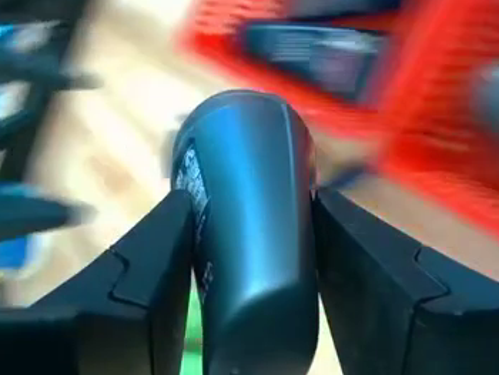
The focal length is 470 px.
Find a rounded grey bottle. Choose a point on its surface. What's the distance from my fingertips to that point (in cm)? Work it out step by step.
Where the fingertips would meet: at (260, 216), depth ~ 10.9 cm
Rounded grey bottle: at (241, 167), depth ~ 9.2 cm
Ahead = object depth - fingertip depth = 9.2 - 10.9 = -1.7 cm
Right of the fingertips ~ -0.5 cm
Down from the fingertips ~ -1.3 cm
Distance = sqrt(ahead**2 + right**2 + down**2) = sqrt((-1.7)**2 + (-0.5)**2 + (-1.3)**2) = 2.2 cm
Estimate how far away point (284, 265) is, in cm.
7.9
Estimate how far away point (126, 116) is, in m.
0.448
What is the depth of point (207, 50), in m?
0.308
